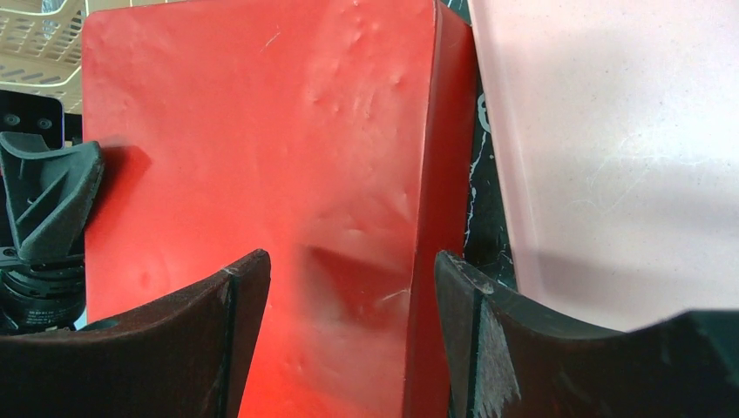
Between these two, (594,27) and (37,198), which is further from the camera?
(37,198)

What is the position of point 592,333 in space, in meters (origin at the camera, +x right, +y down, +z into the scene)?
(0.040, 0.022, 0.068)

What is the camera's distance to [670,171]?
15.9 cm

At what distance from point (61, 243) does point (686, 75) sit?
1.058ft

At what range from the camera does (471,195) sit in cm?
21.7

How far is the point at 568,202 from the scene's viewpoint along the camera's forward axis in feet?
0.603

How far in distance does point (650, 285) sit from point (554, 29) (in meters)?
0.128

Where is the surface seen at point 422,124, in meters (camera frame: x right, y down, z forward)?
(0.021, -0.035, 0.150)

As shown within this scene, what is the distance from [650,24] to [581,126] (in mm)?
48

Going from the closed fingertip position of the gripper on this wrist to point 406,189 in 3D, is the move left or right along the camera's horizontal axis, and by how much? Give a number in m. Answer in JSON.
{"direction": "right", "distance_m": 0.022}

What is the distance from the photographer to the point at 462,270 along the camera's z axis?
4.50 inches

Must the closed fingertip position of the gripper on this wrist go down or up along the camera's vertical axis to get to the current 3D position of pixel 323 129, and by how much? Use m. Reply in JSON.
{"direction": "up", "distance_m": 0.053}

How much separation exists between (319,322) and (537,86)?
0.157 m

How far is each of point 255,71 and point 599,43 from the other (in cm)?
15.8

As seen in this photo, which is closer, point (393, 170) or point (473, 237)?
point (393, 170)

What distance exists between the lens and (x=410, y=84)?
149mm

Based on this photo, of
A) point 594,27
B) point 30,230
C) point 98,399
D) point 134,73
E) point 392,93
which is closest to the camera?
point 98,399

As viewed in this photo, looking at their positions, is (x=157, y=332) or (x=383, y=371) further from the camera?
(x=383, y=371)

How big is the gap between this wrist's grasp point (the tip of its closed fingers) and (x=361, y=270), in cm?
1.1

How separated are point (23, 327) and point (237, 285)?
292 millimetres

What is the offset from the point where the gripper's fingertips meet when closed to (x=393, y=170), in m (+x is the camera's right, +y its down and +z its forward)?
(0.017, -0.035, 0.001)

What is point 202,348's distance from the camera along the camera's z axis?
88 mm

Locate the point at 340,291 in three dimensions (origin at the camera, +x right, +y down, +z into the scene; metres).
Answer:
(-0.013, 0.033, 0.162)

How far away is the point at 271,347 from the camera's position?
180mm

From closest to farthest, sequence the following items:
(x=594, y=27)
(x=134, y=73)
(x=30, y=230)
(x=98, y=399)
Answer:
(x=98, y=399), (x=594, y=27), (x=134, y=73), (x=30, y=230)

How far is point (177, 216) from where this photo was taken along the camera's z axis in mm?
191

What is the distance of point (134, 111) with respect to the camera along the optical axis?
7.74 inches
